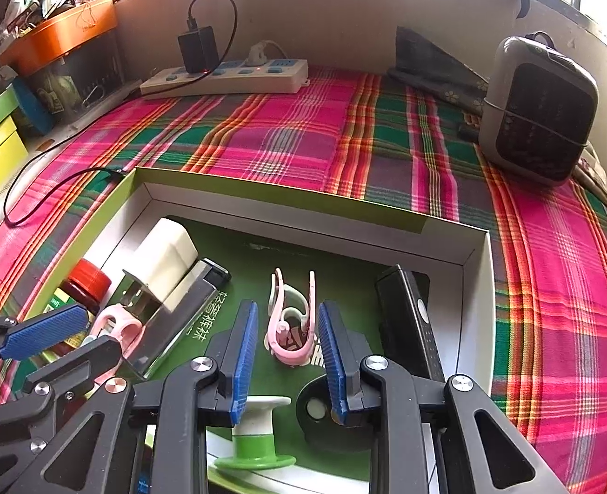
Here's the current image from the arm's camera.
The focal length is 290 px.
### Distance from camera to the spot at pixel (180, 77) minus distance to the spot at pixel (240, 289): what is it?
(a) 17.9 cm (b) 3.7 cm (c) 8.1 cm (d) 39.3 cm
(a)

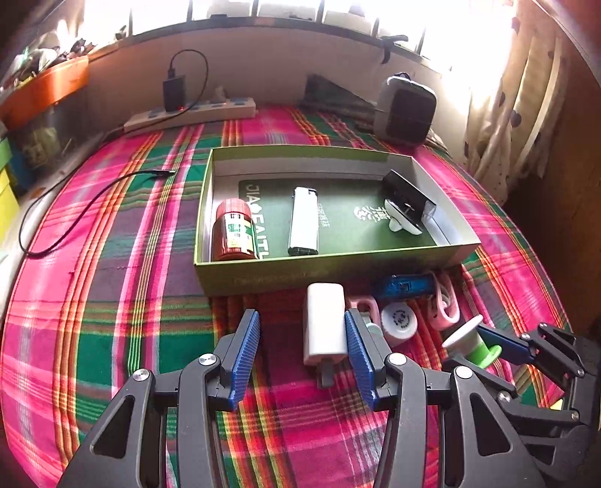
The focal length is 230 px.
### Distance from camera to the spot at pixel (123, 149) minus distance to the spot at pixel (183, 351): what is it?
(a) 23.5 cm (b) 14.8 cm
(b)

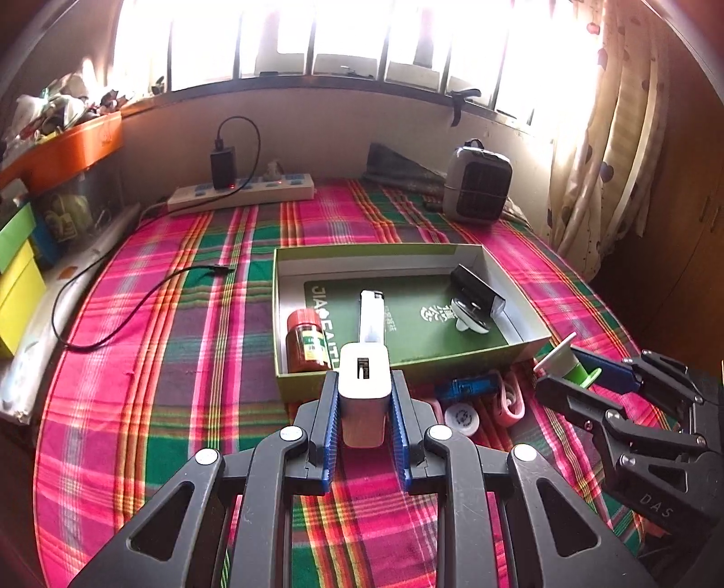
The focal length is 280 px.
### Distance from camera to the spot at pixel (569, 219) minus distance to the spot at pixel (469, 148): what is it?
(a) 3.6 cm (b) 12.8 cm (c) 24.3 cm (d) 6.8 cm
(b)

